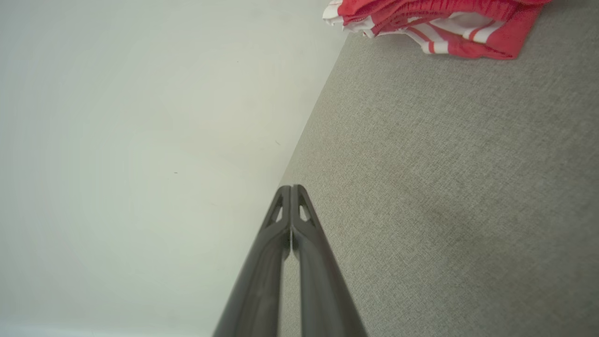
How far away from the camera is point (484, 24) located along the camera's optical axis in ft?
0.482

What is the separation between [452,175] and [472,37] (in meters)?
0.098

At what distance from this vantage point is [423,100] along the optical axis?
0.200m

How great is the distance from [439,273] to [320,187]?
0.642 feet

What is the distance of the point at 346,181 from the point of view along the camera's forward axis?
0.885 feet

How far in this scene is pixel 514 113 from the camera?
5.26 inches

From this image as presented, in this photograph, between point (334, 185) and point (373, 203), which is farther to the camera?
point (334, 185)

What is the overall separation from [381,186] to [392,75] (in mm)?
130

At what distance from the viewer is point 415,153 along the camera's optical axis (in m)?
0.192

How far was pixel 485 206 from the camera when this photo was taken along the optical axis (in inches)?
5.34

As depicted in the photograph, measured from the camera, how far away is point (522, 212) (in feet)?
0.390

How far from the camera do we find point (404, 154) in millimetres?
203

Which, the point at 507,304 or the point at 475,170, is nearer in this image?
the point at 507,304

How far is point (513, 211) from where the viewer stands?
0.402 feet

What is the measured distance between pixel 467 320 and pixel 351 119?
0.244 m

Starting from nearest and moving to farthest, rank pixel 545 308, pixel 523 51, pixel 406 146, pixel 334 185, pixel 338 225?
pixel 545 308
pixel 523 51
pixel 406 146
pixel 338 225
pixel 334 185

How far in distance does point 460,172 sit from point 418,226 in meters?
0.048

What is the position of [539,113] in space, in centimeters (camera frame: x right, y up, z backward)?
(13.5, 4.1, -12.2)

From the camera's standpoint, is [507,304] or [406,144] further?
[406,144]

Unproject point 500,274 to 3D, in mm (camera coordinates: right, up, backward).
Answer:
(110, -49, -121)

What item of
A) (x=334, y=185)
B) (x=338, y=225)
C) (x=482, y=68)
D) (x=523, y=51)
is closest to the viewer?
(x=523, y=51)

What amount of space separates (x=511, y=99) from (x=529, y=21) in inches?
1.93

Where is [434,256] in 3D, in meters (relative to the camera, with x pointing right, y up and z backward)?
(0.092, -0.049, -0.156)
